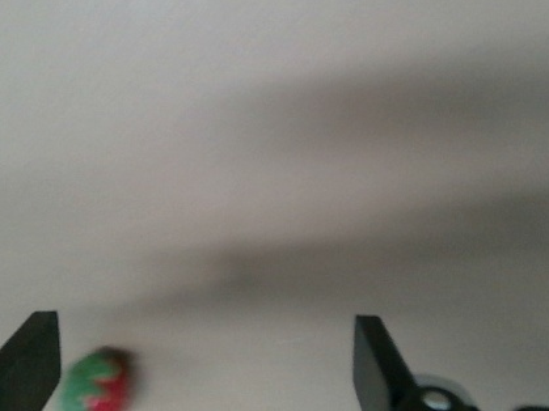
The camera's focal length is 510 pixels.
The gripper should point straight at the strawberry at (96, 389). How far must it move in each in-plane direction, in m? Count right and down as positive.
-0.057, 0.062
fingertips to the strawberry at (96, 389), forward component along the gripper's pointing direction only, in m?
0.062
